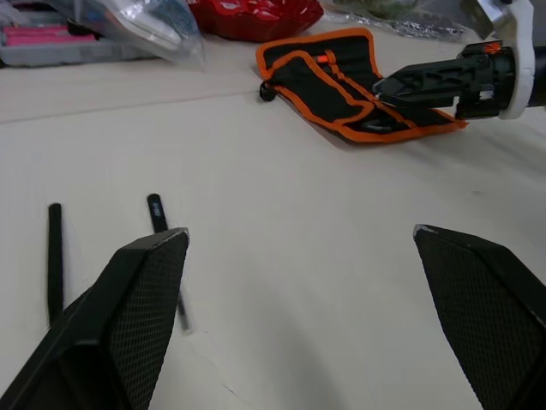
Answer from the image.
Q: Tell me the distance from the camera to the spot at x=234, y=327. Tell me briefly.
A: The depth is 17.1 cm.
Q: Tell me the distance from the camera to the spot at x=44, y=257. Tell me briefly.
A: The depth is 18.8 cm.
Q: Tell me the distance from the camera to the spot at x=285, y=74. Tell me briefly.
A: The depth is 38.2 cm.
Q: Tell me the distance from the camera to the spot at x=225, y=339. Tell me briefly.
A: The depth is 16.5 cm.
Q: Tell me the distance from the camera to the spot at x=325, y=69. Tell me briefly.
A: The depth is 40.0 cm.
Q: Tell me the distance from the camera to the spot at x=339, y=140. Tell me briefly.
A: The depth is 31.6 cm.
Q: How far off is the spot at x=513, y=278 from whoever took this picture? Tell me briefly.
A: It's roughly 6.6 cm from the lens.
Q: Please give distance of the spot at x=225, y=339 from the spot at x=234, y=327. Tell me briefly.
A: ~0.8 cm
